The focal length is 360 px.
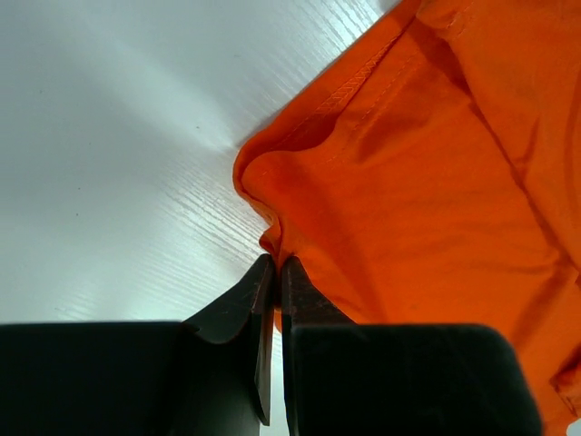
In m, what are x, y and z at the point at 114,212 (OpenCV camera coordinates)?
(-0.099, -0.006, 0.197)

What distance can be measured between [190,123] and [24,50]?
0.073 metres

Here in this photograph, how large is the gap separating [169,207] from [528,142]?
219 mm

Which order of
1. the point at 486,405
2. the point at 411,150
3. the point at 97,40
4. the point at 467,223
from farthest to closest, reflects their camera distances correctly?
1. the point at 467,223
2. the point at 411,150
3. the point at 97,40
4. the point at 486,405

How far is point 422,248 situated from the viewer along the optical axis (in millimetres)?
254

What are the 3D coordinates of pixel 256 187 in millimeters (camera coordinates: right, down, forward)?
(-20, -20, 198)

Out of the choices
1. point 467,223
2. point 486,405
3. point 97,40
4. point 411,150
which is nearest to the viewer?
point 486,405

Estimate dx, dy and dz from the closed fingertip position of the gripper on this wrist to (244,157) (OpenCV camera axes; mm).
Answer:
(-20, -51, 42)

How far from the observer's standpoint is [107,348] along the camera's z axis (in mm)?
32

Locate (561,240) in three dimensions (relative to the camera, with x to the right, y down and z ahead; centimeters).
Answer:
(20.4, 1.3, 26.7)

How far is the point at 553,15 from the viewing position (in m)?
0.179

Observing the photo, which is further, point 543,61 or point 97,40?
point 543,61

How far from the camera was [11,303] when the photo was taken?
0.712 feet

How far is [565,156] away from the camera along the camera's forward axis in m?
0.225

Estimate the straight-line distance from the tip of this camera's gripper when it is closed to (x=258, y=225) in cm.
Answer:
7.3

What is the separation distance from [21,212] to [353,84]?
0.618 ft

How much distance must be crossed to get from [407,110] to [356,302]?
0.451 feet

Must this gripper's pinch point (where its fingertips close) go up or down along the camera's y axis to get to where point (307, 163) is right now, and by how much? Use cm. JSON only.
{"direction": "up", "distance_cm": 5.0}

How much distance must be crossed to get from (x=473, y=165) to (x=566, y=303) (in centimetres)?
19.2

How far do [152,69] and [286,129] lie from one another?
70 millimetres

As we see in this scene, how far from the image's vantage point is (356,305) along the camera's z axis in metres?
0.261

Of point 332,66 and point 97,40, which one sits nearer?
point 97,40

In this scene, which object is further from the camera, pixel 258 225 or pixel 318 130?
pixel 258 225

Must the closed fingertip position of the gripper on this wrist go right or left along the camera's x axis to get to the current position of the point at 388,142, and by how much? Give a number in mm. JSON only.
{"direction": "right", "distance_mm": 60}

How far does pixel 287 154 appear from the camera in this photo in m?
0.195

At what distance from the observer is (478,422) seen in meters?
0.028

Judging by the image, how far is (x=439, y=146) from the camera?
0.215 m
